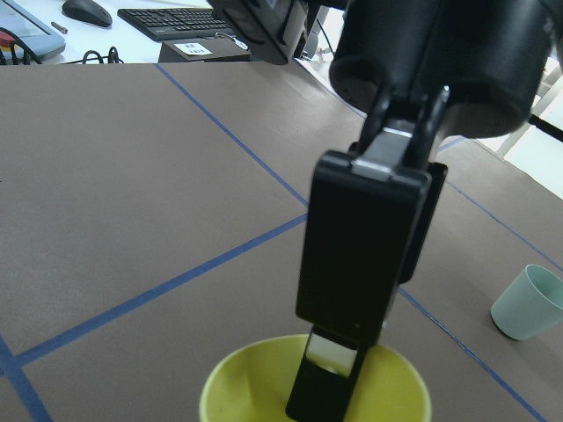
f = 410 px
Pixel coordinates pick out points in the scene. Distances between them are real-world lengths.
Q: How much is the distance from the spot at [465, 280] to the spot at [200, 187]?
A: Straight line: 41.4 cm.
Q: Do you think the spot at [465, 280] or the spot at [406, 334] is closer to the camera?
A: the spot at [406, 334]
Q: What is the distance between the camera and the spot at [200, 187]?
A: 52.2 cm, roughly.
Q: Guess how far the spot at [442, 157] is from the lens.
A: It's about 95.1 cm away.
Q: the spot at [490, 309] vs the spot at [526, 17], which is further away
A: The spot at [490, 309], by depth.
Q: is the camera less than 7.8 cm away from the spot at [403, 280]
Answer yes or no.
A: No
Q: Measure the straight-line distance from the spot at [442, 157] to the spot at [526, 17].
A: Roughly 85.9 cm in a straight line.
